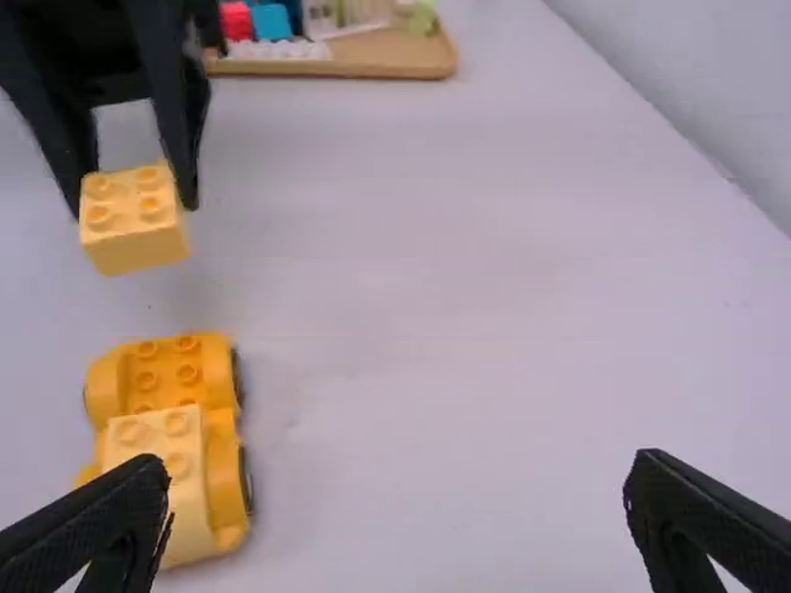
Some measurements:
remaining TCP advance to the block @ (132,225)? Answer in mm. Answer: Roughly 84 millimetres ahead of the tips.
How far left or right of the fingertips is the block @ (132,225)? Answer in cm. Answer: Looks like 8.8 centimetres to the left.
